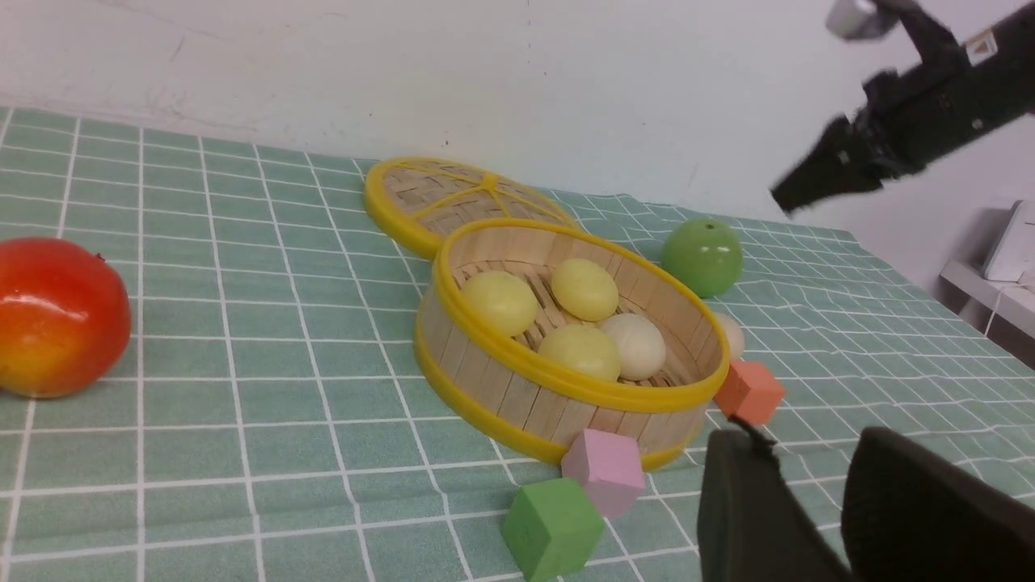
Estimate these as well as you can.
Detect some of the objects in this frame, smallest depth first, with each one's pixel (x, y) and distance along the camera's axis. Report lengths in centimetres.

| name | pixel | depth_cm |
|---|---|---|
| red apple | [65, 317] | 34.0 |
| green cube | [551, 529] | 35.5 |
| pink cube | [607, 466] | 41.5 |
| round wooden steamer basket | [535, 406] | 44.0 |
| yellow ball | [585, 349] | 47.3 |
| yellow ball | [501, 299] | 48.8 |
| white ball | [641, 347] | 51.8 |
| orange block | [749, 392] | 55.5 |
| yellow ball | [581, 287] | 57.3 |
| white ball | [732, 331] | 63.0 |
| round woven steamer lid | [417, 201] | 68.4 |
| green round fruit | [706, 255] | 71.3 |

